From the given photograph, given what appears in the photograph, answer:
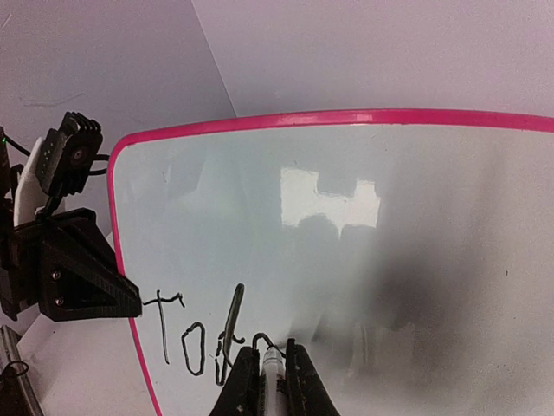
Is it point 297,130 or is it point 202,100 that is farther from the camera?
point 202,100

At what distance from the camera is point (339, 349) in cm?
12.1

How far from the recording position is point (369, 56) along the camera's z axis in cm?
44.1

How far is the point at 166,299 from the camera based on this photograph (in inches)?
6.35

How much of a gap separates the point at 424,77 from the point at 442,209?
1.371 feet

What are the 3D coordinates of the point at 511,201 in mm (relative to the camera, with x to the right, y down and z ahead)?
(86, -3, 83)

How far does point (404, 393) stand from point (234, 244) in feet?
0.352

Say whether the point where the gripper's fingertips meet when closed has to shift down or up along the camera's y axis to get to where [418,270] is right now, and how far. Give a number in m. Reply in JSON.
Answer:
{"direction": "up", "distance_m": 0.028}

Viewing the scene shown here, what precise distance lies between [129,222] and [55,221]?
3.01 inches

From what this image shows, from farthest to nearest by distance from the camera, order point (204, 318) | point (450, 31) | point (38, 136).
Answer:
point (38, 136), point (450, 31), point (204, 318)

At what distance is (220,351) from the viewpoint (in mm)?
151

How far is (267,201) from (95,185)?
532 mm

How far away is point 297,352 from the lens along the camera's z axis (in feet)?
0.280

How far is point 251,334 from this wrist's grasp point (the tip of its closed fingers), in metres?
0.048

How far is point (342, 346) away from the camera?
120mm

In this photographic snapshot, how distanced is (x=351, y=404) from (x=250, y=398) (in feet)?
0.292

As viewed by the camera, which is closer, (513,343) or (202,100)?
(513,343)

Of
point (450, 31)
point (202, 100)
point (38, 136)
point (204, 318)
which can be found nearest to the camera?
point (204, 318)

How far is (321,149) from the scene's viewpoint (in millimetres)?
111

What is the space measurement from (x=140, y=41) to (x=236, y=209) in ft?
1.895

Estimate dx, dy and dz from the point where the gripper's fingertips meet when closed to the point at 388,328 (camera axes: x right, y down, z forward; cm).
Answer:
(4.6, -0.2, 1.6)

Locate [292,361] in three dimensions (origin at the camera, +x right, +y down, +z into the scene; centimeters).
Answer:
(0.6, 4.5, 8.0)

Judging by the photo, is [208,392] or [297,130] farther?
[208,392]

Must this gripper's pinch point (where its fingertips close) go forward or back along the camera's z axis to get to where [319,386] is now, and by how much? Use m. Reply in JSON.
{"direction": "back", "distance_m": 0.026}

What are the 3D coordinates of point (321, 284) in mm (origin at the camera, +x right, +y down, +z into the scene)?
(21, 32, 120)

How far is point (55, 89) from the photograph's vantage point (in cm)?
41.0

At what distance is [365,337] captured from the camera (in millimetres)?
115
